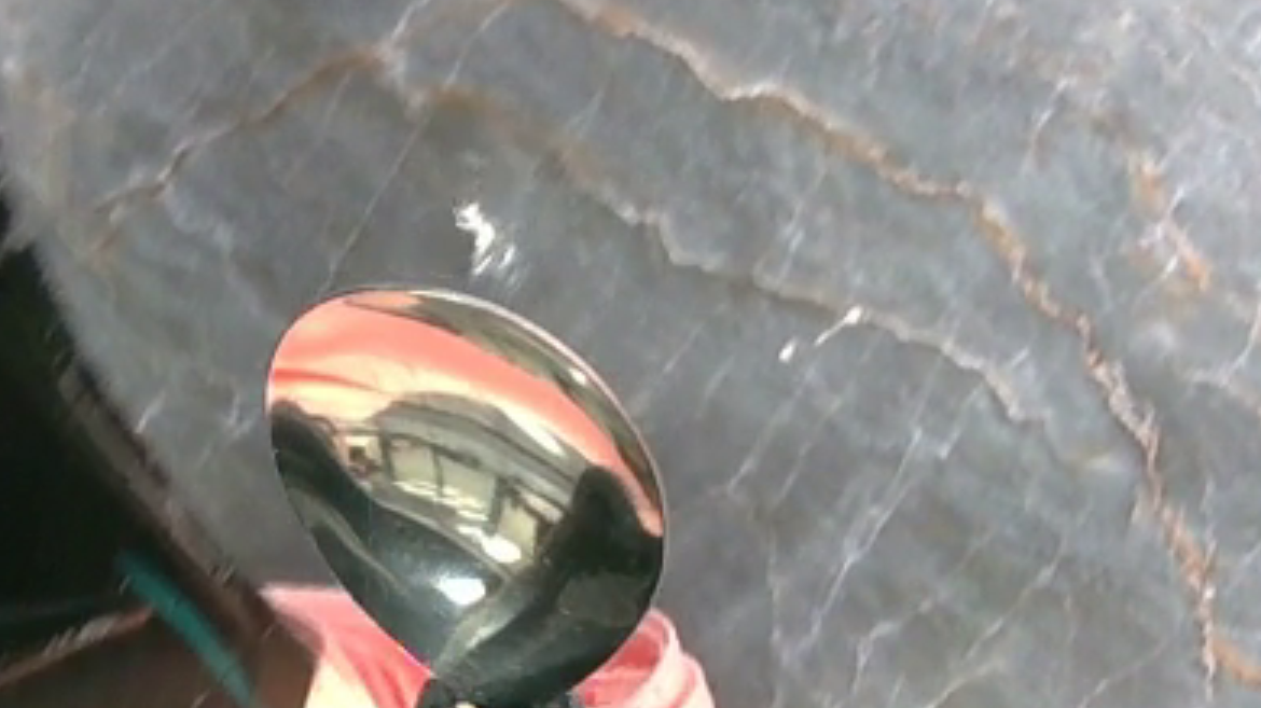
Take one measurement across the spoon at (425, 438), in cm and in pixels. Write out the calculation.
Real span ≈ 4.5 cm
Edge pixels: (304, 317), (626, 639)
Span in pixels = √((626 - 304)² + (639 - 317)²) = 455 px
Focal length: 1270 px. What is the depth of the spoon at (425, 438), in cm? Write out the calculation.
Depth = focal length · real span / span in pixels = 1270 · 4.5 / 455 = 12.6 cm
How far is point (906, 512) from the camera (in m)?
0.169
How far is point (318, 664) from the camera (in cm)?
16.2
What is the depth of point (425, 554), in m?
0.123
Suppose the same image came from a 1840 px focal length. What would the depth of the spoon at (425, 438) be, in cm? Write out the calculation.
Depth = focal length · real span / span in pixels = 1840 · 4.5 / 455 = 18.2 cm
